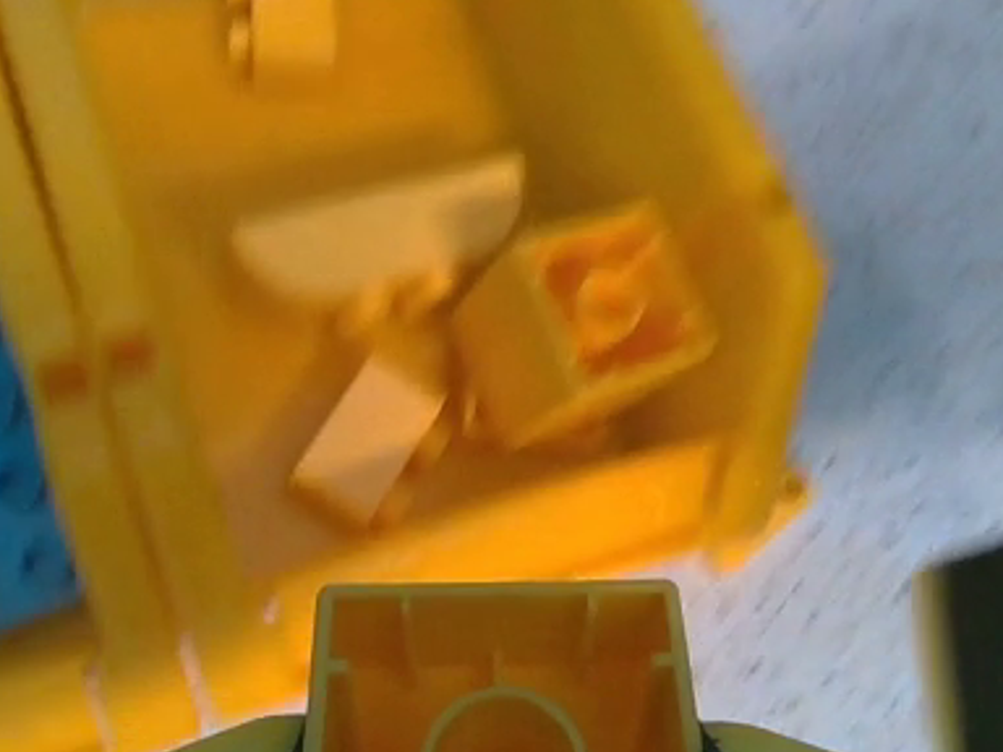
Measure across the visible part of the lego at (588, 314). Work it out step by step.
True size ≈ 4.9 cm
Edges: (469, 374), (684, 267)
Apparent size = √((684 - 469)² + (374 - 267)²) = 240 px
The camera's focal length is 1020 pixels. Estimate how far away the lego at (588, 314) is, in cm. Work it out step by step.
Distance from the camera = focal length · true size / apparent size = 1020 · 4.9 / 240 = 20.8 cm
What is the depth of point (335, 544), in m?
0.22
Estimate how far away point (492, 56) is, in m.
0.25
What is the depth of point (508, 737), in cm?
9.3
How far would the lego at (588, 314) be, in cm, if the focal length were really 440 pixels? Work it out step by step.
Distance from the camera = focal length · true size / apparent size = 440 · 4.9 / 240 = 9.0 cm
